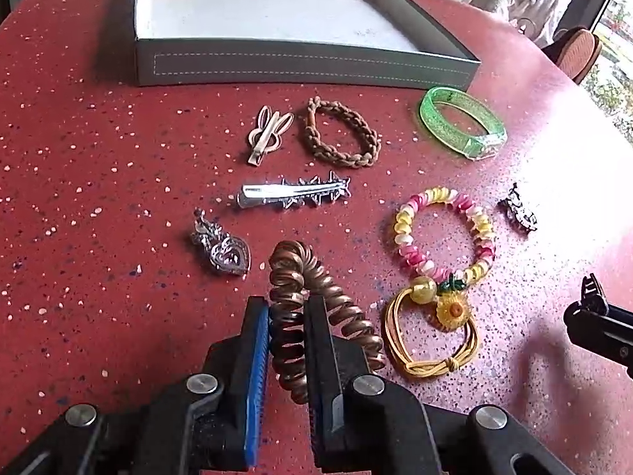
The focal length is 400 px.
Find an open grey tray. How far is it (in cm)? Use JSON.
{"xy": [303, 68], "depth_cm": 26.6}
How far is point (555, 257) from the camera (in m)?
0.22
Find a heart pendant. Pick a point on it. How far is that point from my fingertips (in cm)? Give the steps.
Where the fingertips would meet: pixel (286, 310), depth: about 13.1 cm
Heart pendant: pixel (223, 250), depth: about 17.2 cm
Forward = object depth - fingertip depth = 17.2 - 13.1 = 4.1 cm
Right of the fingertips: about -2.8 cm
Down from the fingertips: about -1.6 cm
Straight-line distance = sqrt(forward^2 + right^2 + down^2) = sqrt(4.1^2 + (-2.8)^2 + (-1.6)^2) = 5.2 cm
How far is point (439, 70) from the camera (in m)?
0.30
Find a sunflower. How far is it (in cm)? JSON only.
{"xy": [430, 339], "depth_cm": 16.7}
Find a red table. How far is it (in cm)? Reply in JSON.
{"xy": [28, 218], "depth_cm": 16.6}
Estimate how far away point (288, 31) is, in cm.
32.5
